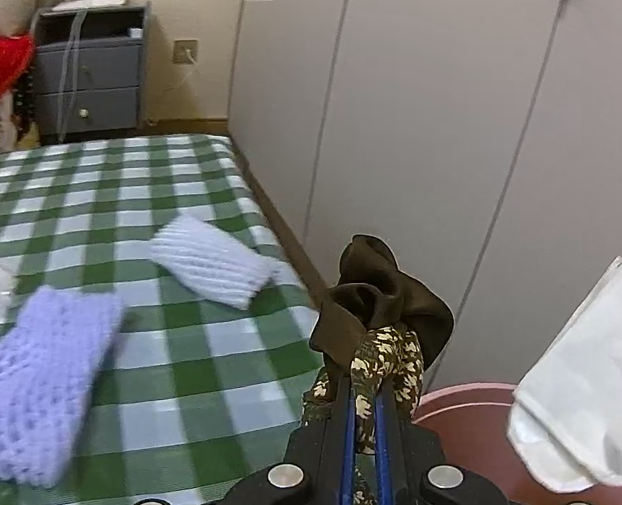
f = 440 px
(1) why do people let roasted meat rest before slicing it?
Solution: Resting helps the meat hold on to its juices when it's cut.
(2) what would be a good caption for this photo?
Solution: A gripper holds a bunched-up dark cloth beside a checked bed-like surface and a pink tub.
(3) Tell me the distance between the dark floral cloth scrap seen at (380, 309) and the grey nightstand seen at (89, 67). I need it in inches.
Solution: 47.8 in
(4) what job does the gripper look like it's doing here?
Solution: picking up and sorting cloth items
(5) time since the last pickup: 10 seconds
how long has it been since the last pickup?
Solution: It has been 10 seconds since the last pickup.
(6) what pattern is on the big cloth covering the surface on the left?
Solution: It has a green and white checked pattern.
